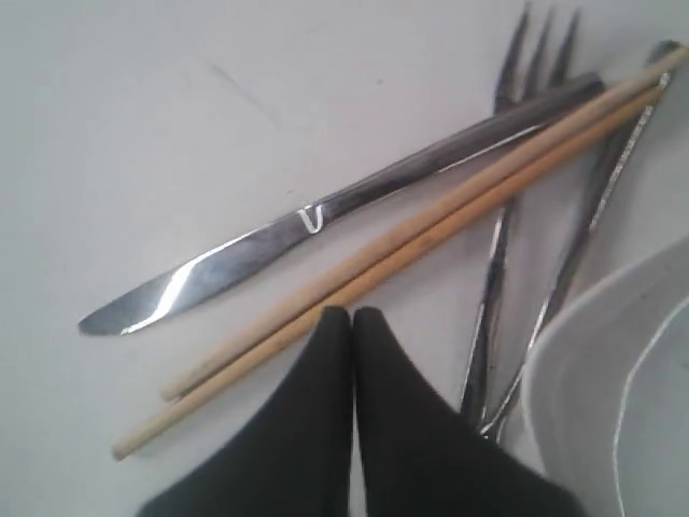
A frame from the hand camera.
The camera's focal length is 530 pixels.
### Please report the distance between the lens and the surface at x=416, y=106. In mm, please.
~204 mm

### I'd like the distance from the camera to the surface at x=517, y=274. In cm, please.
~20.2 cm

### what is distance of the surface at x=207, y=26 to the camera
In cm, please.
~20.9 cm

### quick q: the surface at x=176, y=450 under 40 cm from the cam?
yes

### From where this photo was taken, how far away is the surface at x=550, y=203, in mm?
~201 mm

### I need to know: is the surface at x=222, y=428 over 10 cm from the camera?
yes

